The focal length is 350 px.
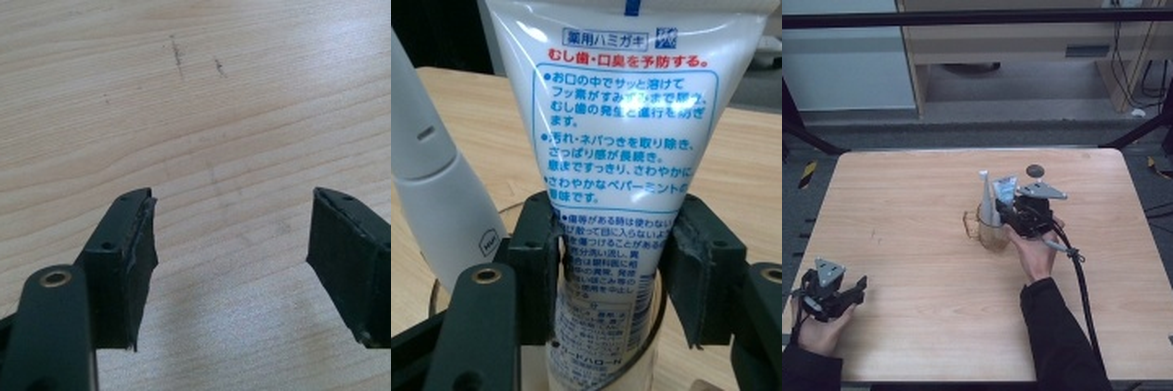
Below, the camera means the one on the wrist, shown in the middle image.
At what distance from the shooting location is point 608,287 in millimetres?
92

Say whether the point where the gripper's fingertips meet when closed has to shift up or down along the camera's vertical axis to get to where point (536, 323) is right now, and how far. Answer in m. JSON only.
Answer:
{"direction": "down", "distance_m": 0.019}

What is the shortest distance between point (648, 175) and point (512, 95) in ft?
1.244

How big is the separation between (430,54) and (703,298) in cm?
146.1

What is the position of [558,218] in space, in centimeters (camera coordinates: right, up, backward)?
(-0.7, -0.6, -8.9)

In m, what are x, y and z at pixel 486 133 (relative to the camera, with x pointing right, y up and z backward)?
(-0.106, 0.066, -0.372)

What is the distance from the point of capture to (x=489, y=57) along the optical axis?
1.363 m

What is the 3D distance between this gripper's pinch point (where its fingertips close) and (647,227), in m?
0.027

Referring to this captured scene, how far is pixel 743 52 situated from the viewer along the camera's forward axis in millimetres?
75

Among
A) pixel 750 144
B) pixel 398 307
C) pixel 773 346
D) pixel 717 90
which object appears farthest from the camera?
pixel 750 144

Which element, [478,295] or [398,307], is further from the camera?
[398,307]

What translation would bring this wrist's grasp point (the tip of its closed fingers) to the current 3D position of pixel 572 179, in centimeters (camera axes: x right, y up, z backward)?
(-1.0, 1.2, 2.9)

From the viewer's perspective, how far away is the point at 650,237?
87 millimetres

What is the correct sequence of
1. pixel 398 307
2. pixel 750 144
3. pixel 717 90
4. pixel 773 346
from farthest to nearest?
pixel 750 144 → pixel 398 307 → pixel 717 90 → pixel 773 346

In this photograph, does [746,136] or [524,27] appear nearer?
[524,27]

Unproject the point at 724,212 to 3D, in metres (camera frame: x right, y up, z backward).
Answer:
(0.100, -0.012, -0.259)

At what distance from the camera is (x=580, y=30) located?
7.3cm

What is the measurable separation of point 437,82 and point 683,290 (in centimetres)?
48.9

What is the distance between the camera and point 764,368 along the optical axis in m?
0.066

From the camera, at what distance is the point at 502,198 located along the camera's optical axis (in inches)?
11.59

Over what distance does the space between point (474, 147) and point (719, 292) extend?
320 mm

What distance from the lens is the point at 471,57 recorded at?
1349 mm

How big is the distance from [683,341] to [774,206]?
12.7 centimetres

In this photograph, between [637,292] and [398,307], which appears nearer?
[637,292]

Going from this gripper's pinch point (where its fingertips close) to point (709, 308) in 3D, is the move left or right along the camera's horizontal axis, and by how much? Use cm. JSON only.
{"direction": "right", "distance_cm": 2.0}

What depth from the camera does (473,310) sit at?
59mm
